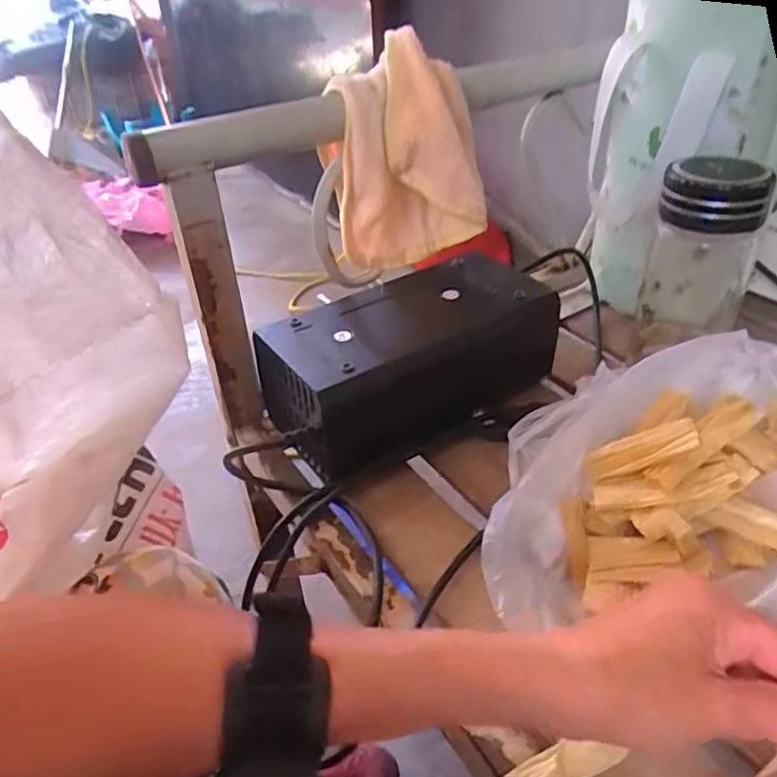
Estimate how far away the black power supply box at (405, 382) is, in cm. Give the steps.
Edge pixels: (266, 412), (560, 306)
Physical size: about 24.0 cm
Size in pixels = sqrt((560 - 266)^2 + (412 - 306)^2) = 313 px
Focal length: about 640 px
Depth = focal length * physical size / size in pixels = 640 * 24.0 / 313 = 49.1 cm
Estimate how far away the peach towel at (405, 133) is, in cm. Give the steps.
Edge pixels: (388, 30), (431, 255)
Physical size: about 16.7 cm
Size in pixels = sqrt((431 - 388)^2 + (255 - 30)^2) = 229 px
Depth = focal length * physical size / size in pixels = 640 * 16.7 / 229 = 46.7 cm
